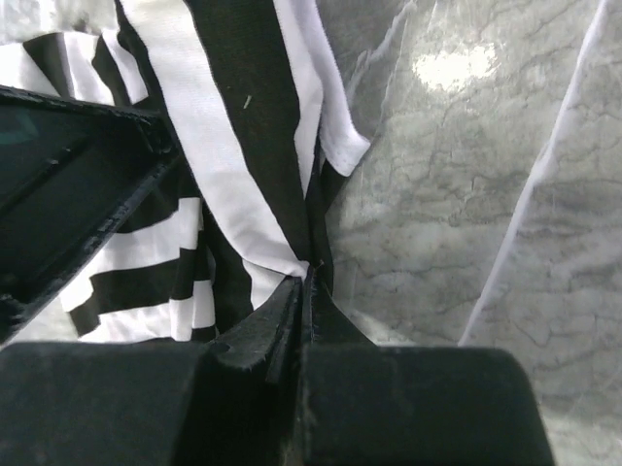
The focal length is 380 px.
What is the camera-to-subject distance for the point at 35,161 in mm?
100

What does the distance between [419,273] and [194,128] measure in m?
0.08

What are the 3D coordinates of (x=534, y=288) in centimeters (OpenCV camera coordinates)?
(6.1, 1.6, 10.7)

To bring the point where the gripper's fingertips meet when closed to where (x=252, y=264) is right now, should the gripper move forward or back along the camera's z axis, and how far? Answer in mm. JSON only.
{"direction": "back", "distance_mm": 19}

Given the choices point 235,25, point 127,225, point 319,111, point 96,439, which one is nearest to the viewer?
point 96,439

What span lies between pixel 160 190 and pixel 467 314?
0.435ft

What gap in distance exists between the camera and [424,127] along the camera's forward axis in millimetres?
110

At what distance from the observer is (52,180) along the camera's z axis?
0.336ft

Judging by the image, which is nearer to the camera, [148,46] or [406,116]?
[148,46]

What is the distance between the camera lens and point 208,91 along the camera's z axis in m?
0.09

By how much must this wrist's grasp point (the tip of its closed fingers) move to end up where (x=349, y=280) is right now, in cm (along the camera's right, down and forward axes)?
(1.7, 0.0, -0.6)

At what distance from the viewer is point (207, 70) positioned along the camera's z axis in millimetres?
87

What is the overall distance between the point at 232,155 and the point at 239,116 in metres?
0.01

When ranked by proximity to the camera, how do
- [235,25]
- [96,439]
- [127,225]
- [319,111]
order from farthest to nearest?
1. [127,225]
2. [319,111]
3. [235,25]
4. [96,439]

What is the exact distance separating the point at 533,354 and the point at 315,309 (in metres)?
0.07

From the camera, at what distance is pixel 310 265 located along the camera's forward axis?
0.13 metres

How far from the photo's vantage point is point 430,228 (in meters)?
0.12

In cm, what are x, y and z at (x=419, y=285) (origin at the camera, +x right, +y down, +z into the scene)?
(3.4, 1.8, 12.7)

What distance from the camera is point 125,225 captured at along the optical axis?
18.2cm

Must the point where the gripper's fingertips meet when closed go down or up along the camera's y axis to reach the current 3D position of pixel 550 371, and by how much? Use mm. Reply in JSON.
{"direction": "down", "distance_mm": 23}

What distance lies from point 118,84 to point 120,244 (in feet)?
0.24

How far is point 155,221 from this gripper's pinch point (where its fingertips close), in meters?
0.08

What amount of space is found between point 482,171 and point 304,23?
0.06 m

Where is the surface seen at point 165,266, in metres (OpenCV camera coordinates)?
(-0.069, 0.016, 0.171)

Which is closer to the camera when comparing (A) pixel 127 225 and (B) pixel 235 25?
(B) pixel 235 25

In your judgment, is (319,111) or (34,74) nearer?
(319,111)

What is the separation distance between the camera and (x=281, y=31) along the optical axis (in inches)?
3.68
